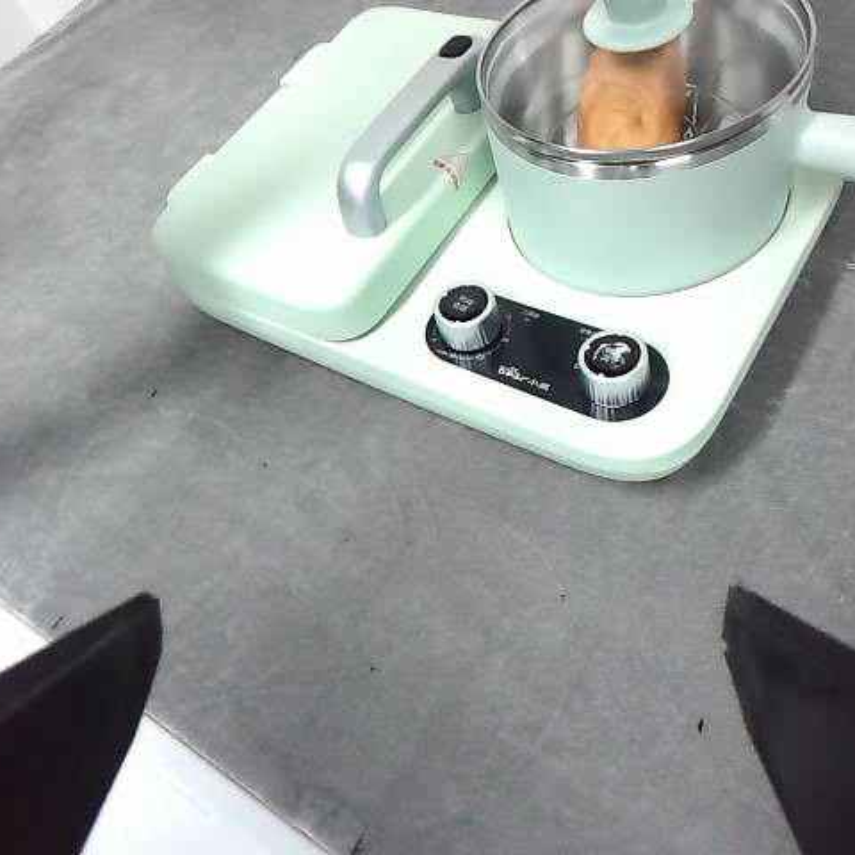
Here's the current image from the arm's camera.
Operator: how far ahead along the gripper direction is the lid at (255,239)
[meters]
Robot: Approx. 0.364 m.
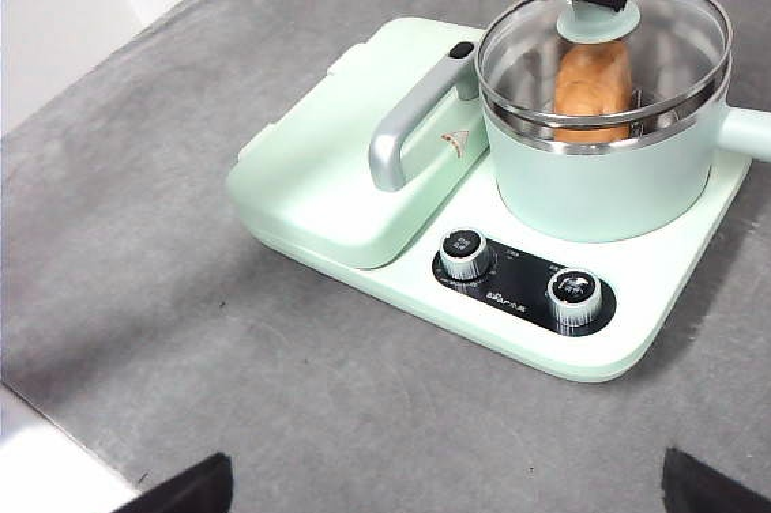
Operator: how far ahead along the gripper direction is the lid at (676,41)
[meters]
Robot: Approx. 0.339 m.
